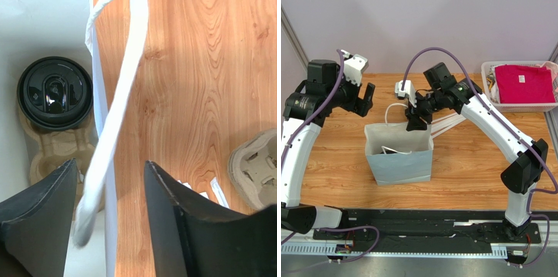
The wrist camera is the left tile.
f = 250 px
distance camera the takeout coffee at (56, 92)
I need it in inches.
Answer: 11.5 in.
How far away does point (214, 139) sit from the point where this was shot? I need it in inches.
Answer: 16.2 in.
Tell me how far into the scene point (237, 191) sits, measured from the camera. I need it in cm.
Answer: 37.1 cm.
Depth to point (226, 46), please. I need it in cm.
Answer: 42.2 cm.
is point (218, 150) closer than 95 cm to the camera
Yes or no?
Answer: Yes.
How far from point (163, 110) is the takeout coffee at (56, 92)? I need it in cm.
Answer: 18.1 cm.
